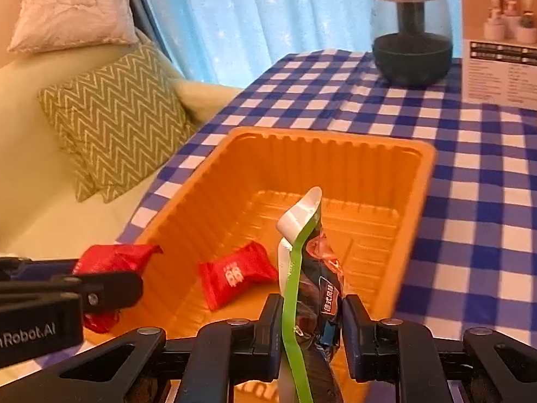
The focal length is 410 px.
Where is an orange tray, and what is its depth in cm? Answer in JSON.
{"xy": [257, 172], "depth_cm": 43.7}
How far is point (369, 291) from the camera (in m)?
0.327
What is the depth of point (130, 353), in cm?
7.7
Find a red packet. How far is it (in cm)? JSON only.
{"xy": [224, 278], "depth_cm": 33.2}
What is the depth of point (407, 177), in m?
0.375
